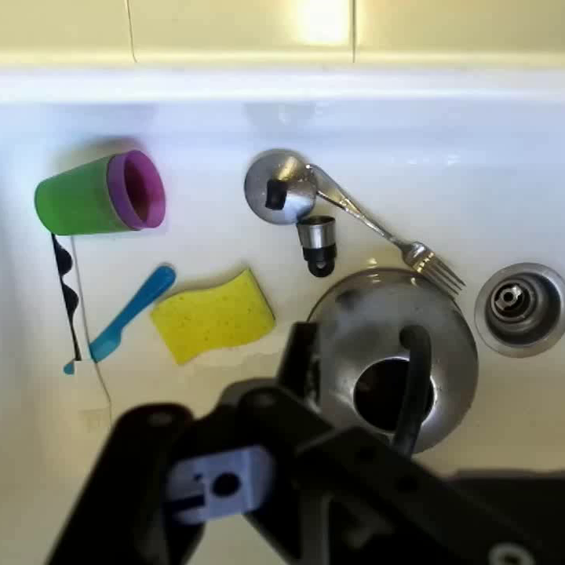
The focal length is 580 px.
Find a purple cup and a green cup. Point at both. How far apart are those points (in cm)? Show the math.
Purple cup: at (132, 191), depth ≈ 55.4 cm
Green cup: at (78, 200), depth ≈ 52.5 cm
Offset across the image ≈ 3.9 cm
Depth offset = 55.4 - 52.5 = 2.9 cm
Total distance = √(offset across the image² + depth offset²) = √(3.9² + 2.9²) = 4.9 cm
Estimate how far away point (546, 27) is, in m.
0.46
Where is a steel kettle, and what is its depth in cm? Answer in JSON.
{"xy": [361, 313], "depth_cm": 56.2}
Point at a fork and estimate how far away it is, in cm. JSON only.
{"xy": [373, 223], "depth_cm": 60.7}
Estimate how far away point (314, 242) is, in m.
0.58
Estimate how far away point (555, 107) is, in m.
0.48
